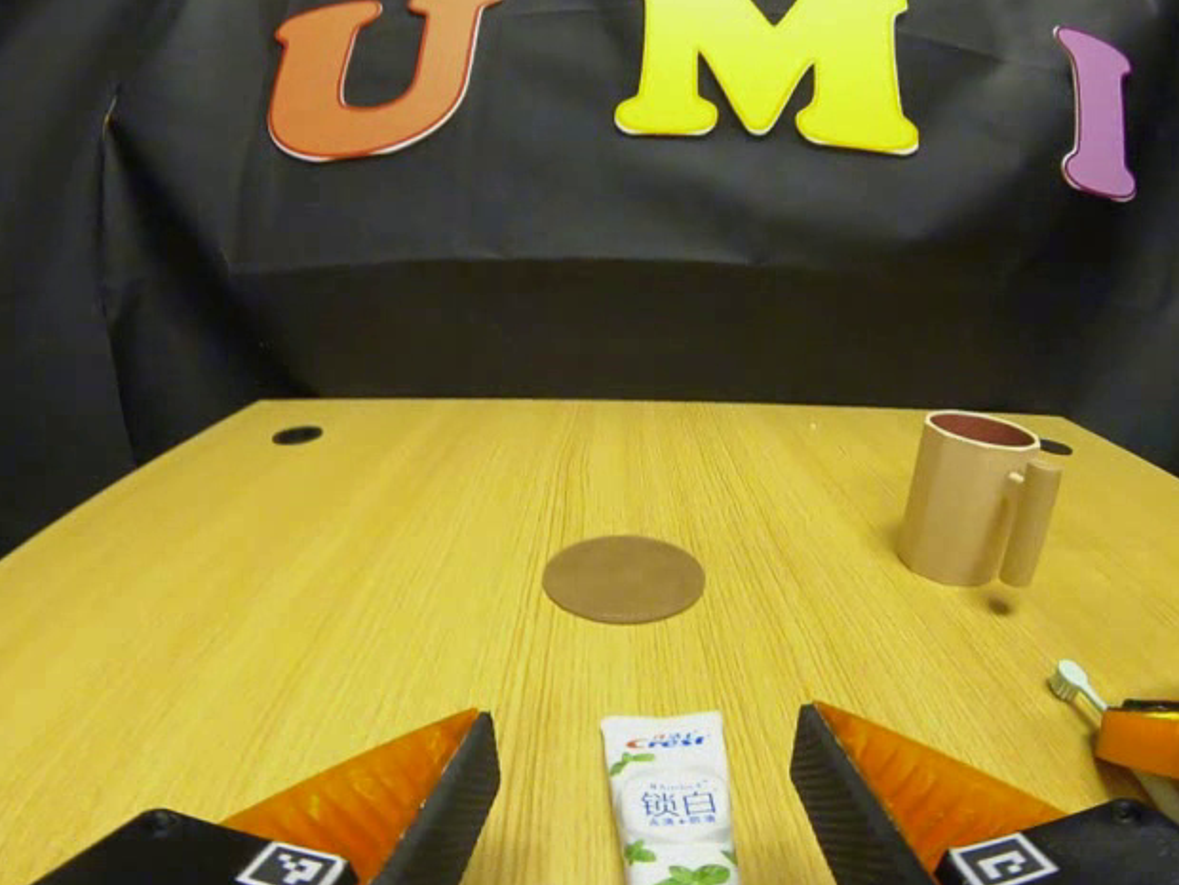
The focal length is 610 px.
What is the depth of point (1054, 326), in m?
0.619
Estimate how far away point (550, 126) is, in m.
0.540
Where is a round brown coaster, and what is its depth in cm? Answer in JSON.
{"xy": [624, 577], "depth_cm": 33.6}
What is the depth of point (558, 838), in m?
0.169
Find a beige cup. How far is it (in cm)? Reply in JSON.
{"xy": [987, 476], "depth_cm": 29.4}
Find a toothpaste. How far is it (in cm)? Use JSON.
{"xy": [666, 762], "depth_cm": 19.4}
